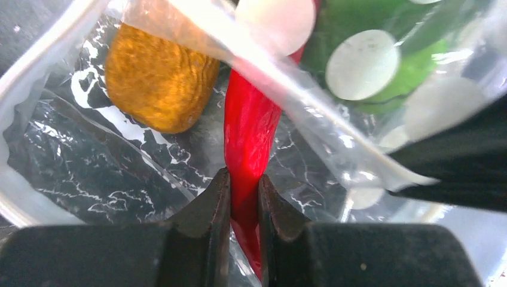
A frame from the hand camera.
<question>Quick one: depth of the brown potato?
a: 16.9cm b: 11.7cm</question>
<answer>b</answer>
